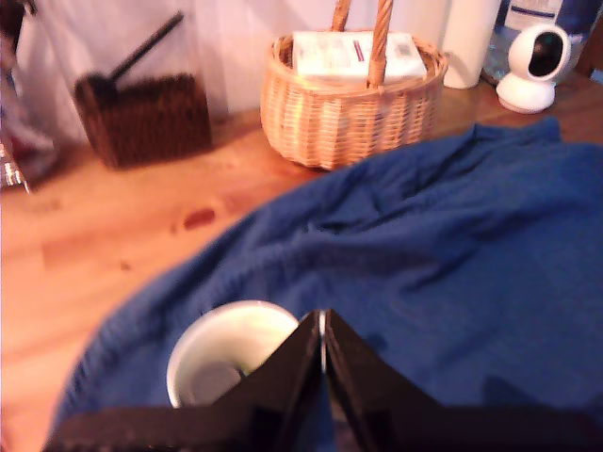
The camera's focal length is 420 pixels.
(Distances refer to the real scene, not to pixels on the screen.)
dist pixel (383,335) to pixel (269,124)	0.295 meters.
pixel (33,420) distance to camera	0.307 meters.
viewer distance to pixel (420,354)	0.339 meters.
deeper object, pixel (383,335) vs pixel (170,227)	Pixel (170,227).
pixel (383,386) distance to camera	0.082 meters.
